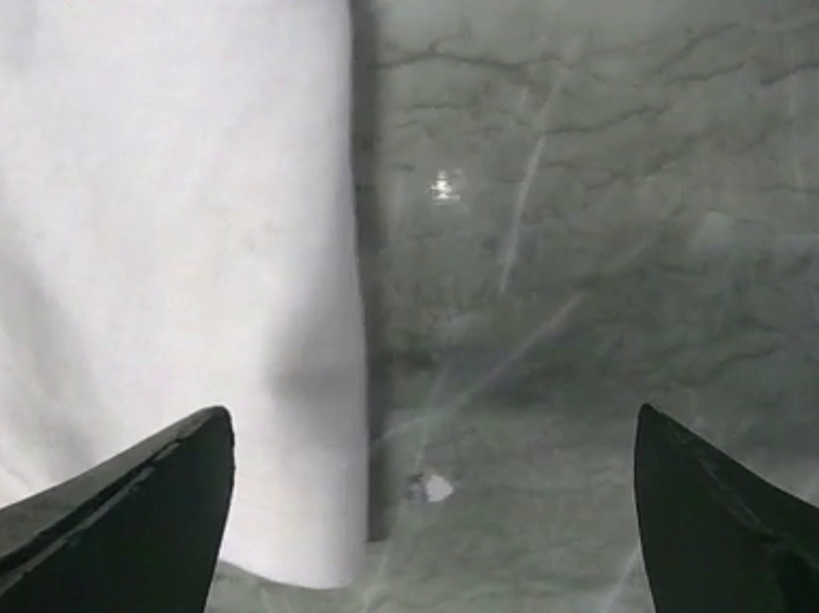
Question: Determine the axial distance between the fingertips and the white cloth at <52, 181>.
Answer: 49 mm

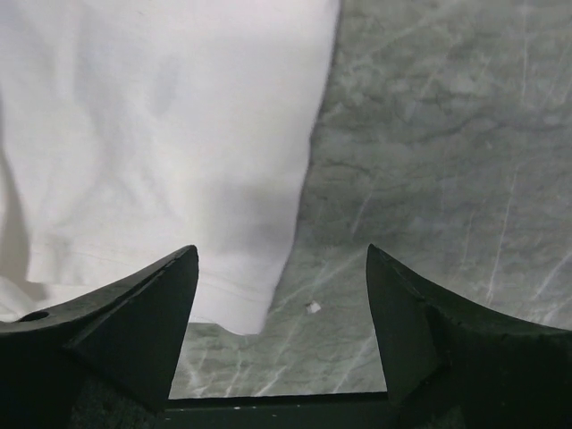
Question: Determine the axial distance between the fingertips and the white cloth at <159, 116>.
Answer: 63 mm

